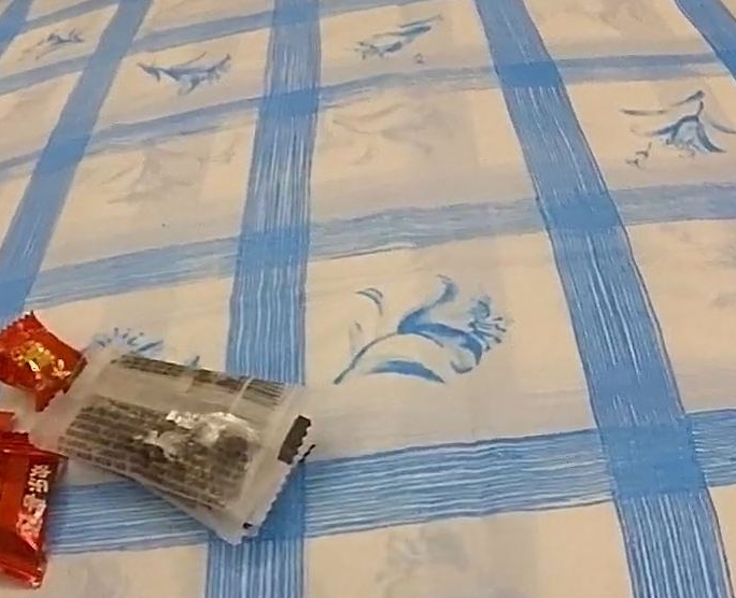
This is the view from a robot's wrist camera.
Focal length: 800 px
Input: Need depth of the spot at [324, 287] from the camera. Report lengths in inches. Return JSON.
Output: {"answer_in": 11}
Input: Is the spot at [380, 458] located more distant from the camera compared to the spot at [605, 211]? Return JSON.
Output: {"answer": false}
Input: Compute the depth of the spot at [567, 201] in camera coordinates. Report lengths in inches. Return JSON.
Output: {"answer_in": 12}
